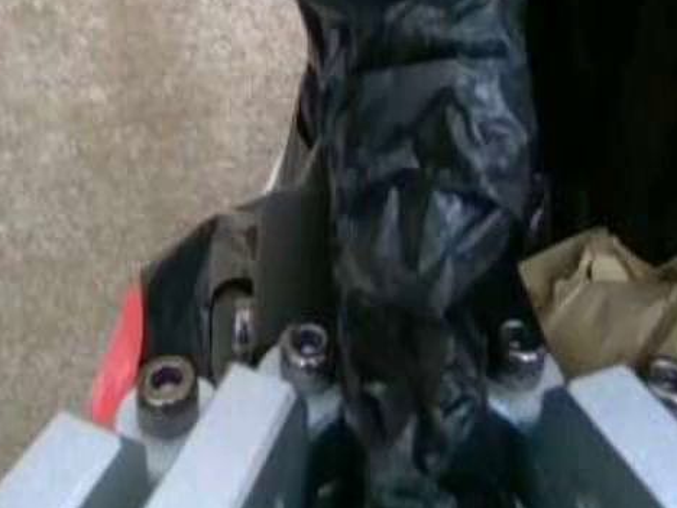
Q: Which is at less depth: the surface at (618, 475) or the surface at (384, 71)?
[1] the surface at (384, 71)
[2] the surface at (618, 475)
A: [2] the surface at (618, 475)
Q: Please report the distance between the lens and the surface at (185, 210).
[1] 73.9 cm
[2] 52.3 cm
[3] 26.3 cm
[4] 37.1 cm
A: [4] 37.1 cm
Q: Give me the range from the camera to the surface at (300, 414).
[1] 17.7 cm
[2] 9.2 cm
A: [2] 9.2 cm
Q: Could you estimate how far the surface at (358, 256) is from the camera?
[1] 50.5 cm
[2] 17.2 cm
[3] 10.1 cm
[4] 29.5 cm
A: [3] 10.1 cm
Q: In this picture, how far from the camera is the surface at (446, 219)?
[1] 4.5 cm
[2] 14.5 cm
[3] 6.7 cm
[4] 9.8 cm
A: [4] 9.8 cm
